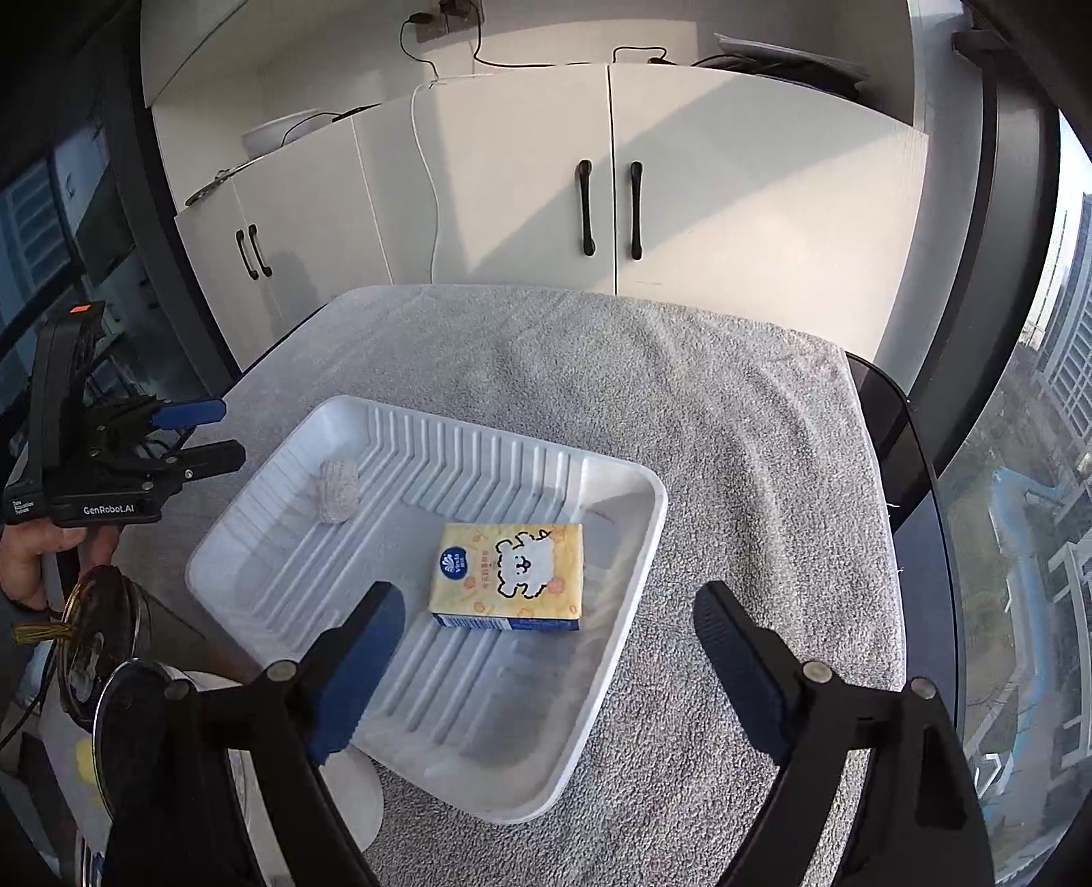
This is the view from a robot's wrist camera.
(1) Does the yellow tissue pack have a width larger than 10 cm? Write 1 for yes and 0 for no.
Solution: 0
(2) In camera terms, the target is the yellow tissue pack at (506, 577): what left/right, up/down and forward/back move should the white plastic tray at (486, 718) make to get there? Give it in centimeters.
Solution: Right by 0.9 cm / up by 6.7 cm / forward by 2.2 cm.
